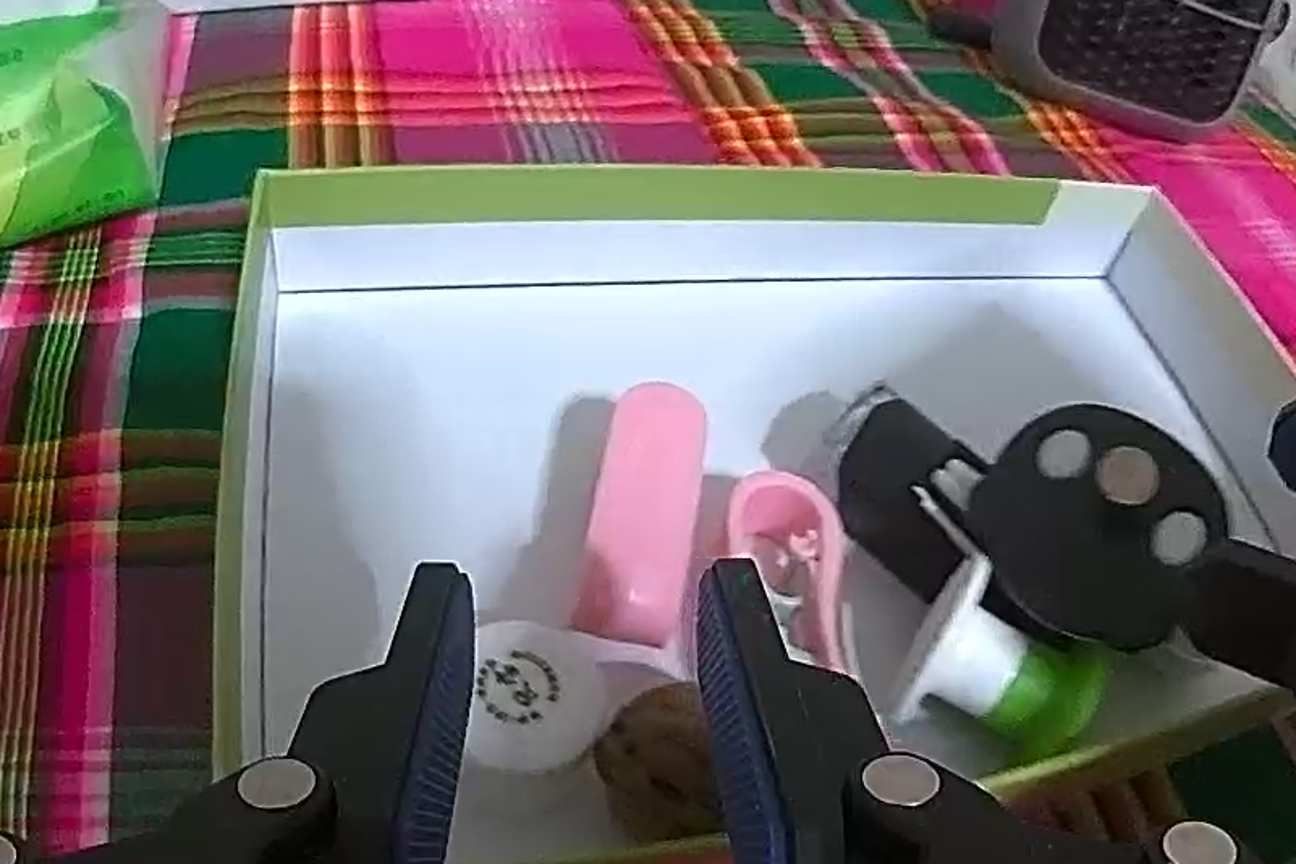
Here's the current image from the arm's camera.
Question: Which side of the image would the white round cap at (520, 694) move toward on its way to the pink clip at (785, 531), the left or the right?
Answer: Right

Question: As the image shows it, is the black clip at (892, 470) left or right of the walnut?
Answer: Right

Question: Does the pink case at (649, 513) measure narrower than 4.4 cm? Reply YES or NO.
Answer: YES

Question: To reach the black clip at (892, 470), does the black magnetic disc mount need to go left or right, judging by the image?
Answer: Left

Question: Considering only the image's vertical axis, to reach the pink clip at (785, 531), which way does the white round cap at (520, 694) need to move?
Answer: Up

